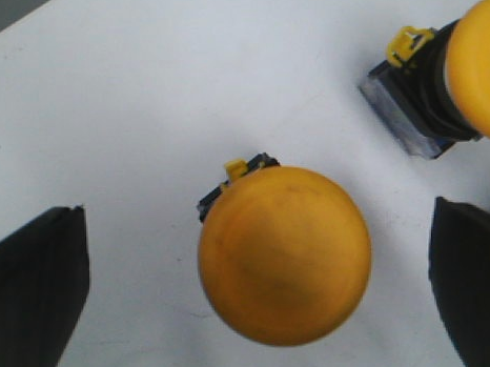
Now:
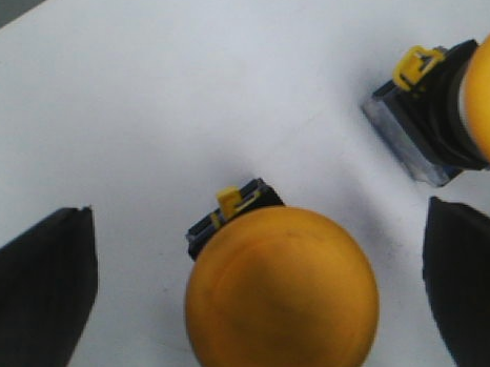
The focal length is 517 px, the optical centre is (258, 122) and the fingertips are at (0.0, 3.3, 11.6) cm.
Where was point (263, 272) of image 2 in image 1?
[267, 222]
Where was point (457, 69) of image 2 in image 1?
[444, 45]
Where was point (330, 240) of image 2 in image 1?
[326, 194]
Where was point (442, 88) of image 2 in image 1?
[430, 63]
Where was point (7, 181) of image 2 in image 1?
[23, 167]
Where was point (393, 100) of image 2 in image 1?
[388, 78]
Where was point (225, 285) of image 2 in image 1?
[234, 235]
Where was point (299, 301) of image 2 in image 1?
[300, 248]
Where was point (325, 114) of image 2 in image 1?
[324, 94]
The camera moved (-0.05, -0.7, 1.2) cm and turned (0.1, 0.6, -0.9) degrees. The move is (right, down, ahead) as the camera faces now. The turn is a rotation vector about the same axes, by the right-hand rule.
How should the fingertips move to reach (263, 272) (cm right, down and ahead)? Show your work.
Same point in image 1: (267, 222)
Lens distortion: small
With the camera's turn undone = (267, 222) rotated by (-0.1, -0.6, 0.9) degrees = (260, 223)
Parallax in y = 223 - 272 = -49 px
Pixels from centre = 223 - 122 = 101 px
Depth = (focal length * move down - pixels from centre * move ahead) / parallax = (517 * (-0.7) - 101 * 1.2) / (-49) = (-361.9 - 121.2) / (-49) = -483.1 / (-49) = 9.9 cm
Right of the camera = (x - centre x) * depth / focal length = (263 - 258) * 9.9 / 517 = 0.1 cm
Down from the camera = (y - centre y) * depth / focal length = (272 - 122) * 9.9 / 517 = 2.9 cm
From the fingertips = (right, down, depth) - fingertips = (0.1, 2.9, 9.9) - (0.0, 3.3, 11.6) = (0.1, -0.4, -1.7) cm
Would closing now pinch that exact spot? maybe
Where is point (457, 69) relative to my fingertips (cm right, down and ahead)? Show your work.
Same point in image 1: (444, 45)
Lens distortion: small
With the camera's turn undone = (444, 45) rotated by (-0.1, -0.6, 0.9) degrees = (439, 49)
Parallax in y = 49 - 69 = -20 px
Pixels from centre = 49 - 122 = -73 px
Depth = (focal length * move down - pixels from centre * move ahead) / parallax = (517 * (-0.7) - (-73) * 1.2) / (-20) = (-361.9 - (-87.6)) / (-20) = -274.3 / (-20) = 13.7 cm
Right of the camera = (x - centre x) * depth / focal length = (457 - 258) * 13.7 / 517 = 5.3 cm
Down from the camera = (y - centre y) * depth / focal length = (69 - 122) * 13.7 / 517 = -1.4 cm
From the fingertips = (right, down, depth) - fingertips = (5.3, -1.4, 13.7) - (0.0, 3.3, 11.6) = (5.3, -4.7, 2.1) cm
Would closing now pinch that exact spot? no
